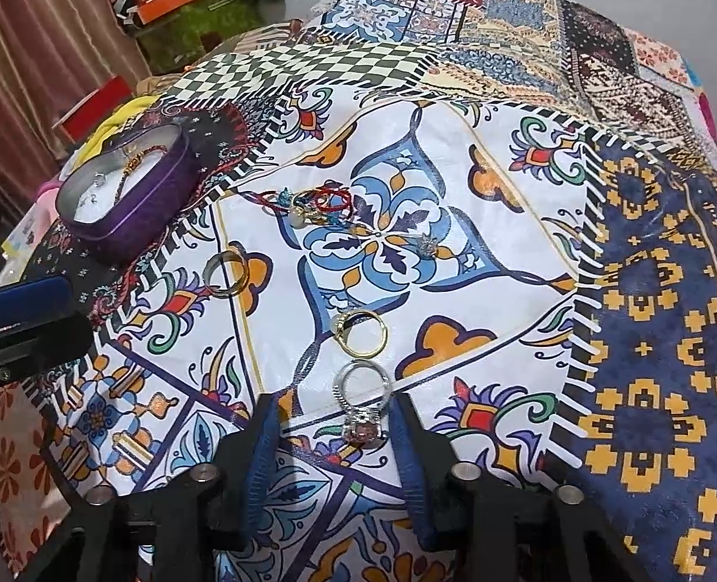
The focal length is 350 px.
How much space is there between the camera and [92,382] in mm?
124

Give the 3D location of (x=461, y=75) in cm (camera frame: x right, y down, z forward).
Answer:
(7.5, -15.3, 21.0)

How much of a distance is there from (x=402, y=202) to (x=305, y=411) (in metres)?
0.11

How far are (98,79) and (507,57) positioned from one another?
1.80m

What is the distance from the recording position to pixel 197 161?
207mm

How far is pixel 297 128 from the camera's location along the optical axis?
21.0cm

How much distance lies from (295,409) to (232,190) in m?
0.13

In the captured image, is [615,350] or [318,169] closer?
[615,350]

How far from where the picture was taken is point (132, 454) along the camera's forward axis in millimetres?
107

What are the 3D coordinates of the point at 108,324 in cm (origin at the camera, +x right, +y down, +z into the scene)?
(-12.4, 1.5, 14.4)

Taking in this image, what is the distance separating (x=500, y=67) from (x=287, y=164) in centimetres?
21.3

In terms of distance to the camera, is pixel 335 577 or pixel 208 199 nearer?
pixel 335 577

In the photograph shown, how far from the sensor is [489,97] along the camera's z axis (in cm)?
19.0

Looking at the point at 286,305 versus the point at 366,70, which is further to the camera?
the point at 366,70

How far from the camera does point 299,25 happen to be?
2.611 feet

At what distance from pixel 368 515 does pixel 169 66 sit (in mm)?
1864

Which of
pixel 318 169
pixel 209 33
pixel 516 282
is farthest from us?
pixel 209 33

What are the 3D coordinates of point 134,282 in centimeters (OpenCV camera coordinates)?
(-11.7, -0.7, 16.0)

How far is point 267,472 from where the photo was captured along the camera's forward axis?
0.09 m

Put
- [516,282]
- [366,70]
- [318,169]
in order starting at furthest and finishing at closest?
[366,70]
[318,169]
[516,282]

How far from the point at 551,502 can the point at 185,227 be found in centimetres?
19.7

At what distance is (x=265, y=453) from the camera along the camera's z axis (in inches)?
3.40

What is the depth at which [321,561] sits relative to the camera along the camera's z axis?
0.271 feet
